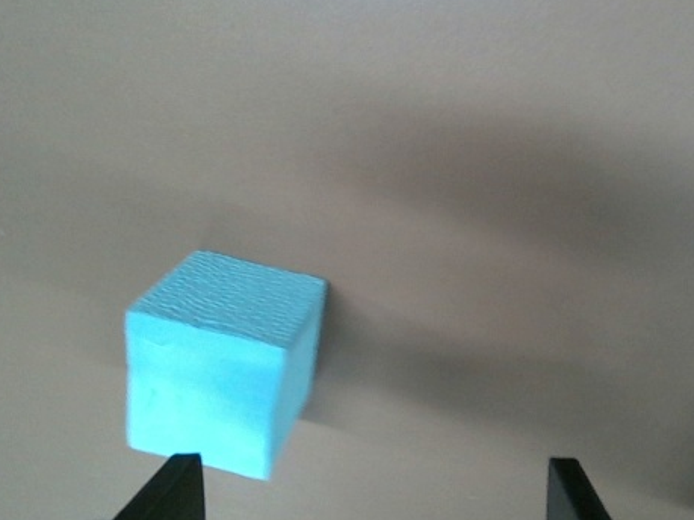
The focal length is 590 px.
Query: If you want to line up with the blue block seen at (223, 337), is it a left or a right move?
Result: The blue block seen at (223, 337) lies to the gripper's left.
Query: Determine the vertical component, in the gripper camera image, of the blue block seen at (223, 337)'s offset from the gripper's pointing line.
Result: Relative to where the jaws point in the wrist view, the blue block seen at (223, 337) is 2.6 centimetres up.
Query: Along the line the hand is pointing, how far ahead of the fingertips does the blue block seen at (223, 337) lie?
Result: Along where the gripper points, the separation between its tips and the blue block seen at (223, 337) is 4.8 centimetres.
